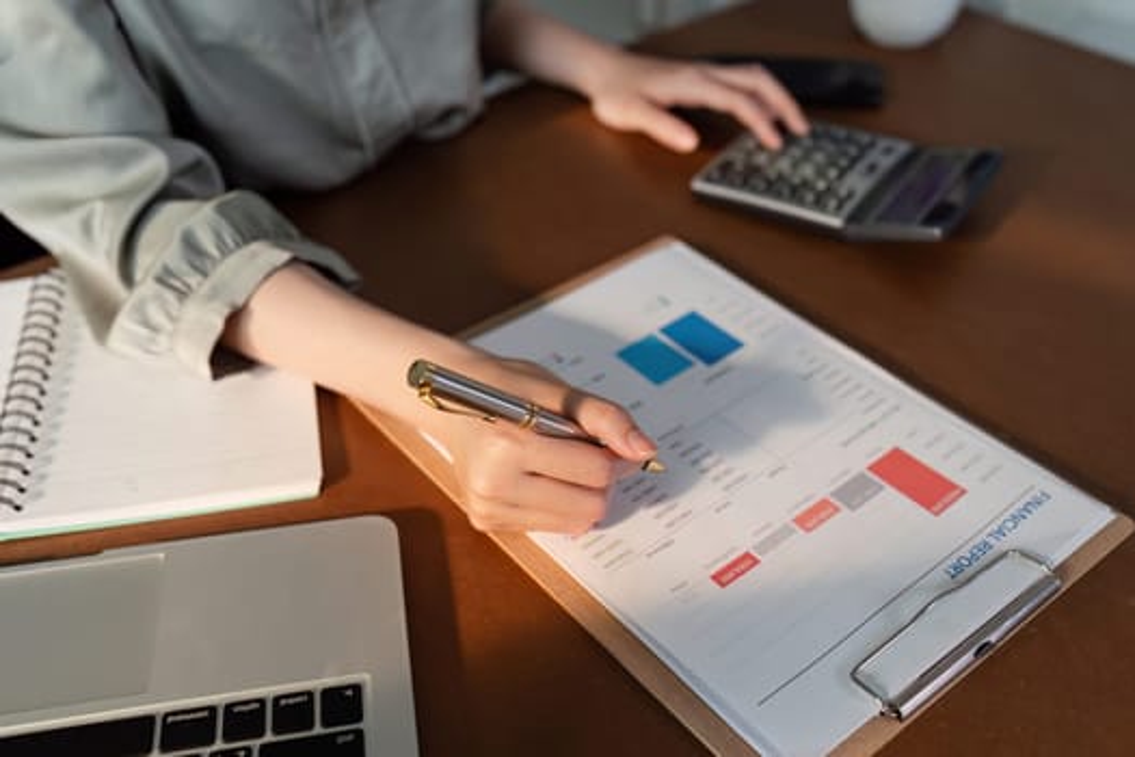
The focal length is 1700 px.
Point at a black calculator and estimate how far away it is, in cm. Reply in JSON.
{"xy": [852, 182], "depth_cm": 105.6}
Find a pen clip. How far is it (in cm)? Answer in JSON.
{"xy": [448, 407], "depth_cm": 82.9}
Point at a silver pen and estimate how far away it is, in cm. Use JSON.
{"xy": [493, 405], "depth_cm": 82.2}
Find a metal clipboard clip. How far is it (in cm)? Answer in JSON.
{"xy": [954, 632], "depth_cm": 80.0}
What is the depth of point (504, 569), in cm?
85.5
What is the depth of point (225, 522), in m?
0.879
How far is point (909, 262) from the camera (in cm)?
102.1
